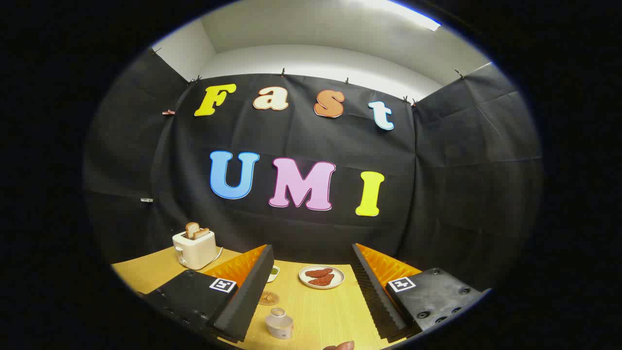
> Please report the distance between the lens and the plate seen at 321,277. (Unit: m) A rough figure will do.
0.55
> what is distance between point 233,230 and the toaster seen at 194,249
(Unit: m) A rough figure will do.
0.34
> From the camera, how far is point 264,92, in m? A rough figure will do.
0.85
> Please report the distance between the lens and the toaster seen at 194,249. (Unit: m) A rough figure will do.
0.43
